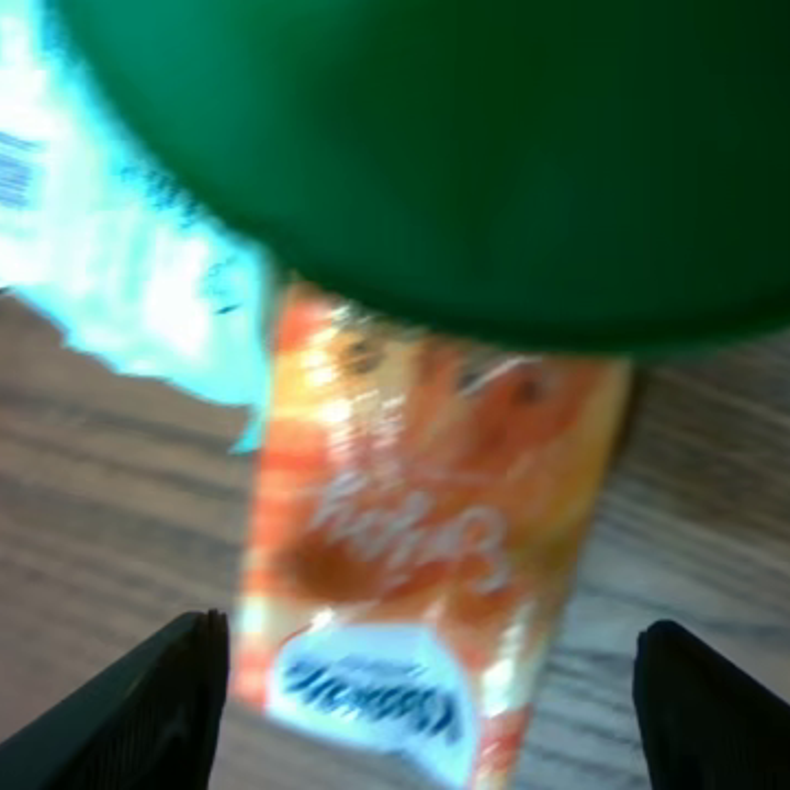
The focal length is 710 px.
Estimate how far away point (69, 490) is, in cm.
15.5
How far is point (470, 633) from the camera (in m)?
0.103
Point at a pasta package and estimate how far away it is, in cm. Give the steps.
Position in the image: (439, 446)
Opposite edges: (252, 506), (570, 582)
Span in the image = √((570 − 252)² + (582 − 506)²) = 327 px
Actual span ≈ 4.8 cm
Distance from the camera = focal length × actual span / span in the image = 710 × 4.8 / 327 = 10.4 cm
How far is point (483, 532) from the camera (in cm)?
9.9
